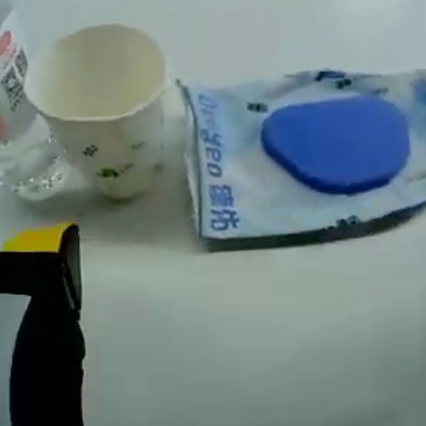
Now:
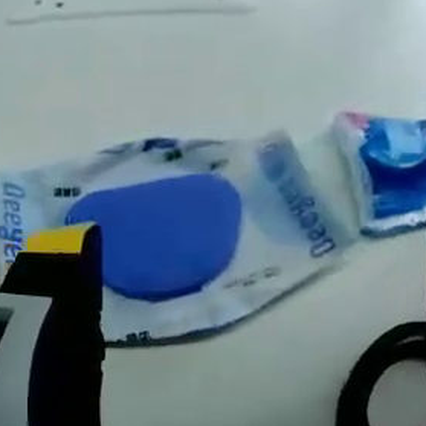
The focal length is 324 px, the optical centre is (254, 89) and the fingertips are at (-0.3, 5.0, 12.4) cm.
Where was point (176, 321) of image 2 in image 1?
[376, 206]
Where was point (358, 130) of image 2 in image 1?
out of view
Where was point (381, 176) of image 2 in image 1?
out of view
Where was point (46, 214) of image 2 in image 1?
[240, 125]
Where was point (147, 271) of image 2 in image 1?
[344, 167]
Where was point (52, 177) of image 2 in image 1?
[243, 94]
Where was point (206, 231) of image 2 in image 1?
[382, 139]
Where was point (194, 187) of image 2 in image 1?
[365, 107]
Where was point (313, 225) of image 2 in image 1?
out of view
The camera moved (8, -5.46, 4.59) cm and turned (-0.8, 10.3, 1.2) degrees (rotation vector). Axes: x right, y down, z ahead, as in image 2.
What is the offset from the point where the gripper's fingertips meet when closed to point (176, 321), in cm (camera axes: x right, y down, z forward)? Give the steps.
In image 1: (376, 206)
Lens distortion: too large to triangulate
Depth ≈ 13.3 cm
Right of the camera ≈ -4.0 cm
Down from the camera ≈ 12.0 cm
From the fingertips = (right, down, depth) - fingertips = (-4.0, 12.0, 13.3) - (-0.3, 5.0, 12.4) = (-3.7, 7.0, 0.9) cm
Would the fingertips close on that exact spot? no
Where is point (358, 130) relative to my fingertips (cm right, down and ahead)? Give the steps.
In image 1: out of view, so can't triangulate
Depth ≈ 25.8 cm
Right of the camera ≈ 8.6 cm
Down from the camera ≈ 3.4 cm
From the fingertips = (right, down, depth) - fingertips = (8.6, 3.4, 25.8) - (-0.3, 5.0, 12.4) = (8.9, -1.6, 13.4) cm
Would the fingertips close on that exact spot? no
